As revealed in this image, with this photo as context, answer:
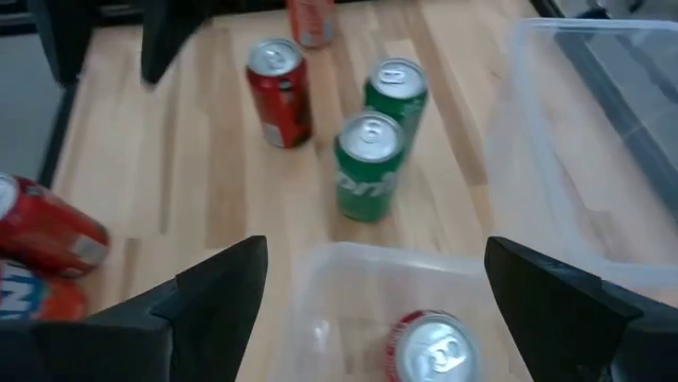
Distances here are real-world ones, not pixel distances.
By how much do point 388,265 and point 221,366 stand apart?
15.7 cm

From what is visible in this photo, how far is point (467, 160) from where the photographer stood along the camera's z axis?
430mm

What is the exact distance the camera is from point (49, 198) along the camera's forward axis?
0.298m

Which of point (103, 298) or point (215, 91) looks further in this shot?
point (215, 91)

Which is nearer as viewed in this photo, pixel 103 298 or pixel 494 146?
pixel 103 298

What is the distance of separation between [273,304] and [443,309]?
6.77 inches

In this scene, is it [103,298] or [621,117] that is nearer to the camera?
[103,298]

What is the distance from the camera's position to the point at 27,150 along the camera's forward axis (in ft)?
1.417

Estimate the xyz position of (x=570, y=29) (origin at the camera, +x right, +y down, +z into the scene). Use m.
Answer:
(0.220, -0.157, 0.327)

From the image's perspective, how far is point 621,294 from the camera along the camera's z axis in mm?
68

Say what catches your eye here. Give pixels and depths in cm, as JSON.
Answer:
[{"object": "red can", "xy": [429, 345], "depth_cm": 21.3}]

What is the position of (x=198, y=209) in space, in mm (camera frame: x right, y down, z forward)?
(-168, 21, 397)

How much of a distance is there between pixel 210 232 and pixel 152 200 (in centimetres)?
8.7

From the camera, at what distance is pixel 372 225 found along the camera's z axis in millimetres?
389

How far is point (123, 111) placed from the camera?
467 mm

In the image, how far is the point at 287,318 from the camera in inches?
13.40

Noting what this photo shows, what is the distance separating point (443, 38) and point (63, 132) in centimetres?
56.1

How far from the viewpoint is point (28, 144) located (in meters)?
0.435
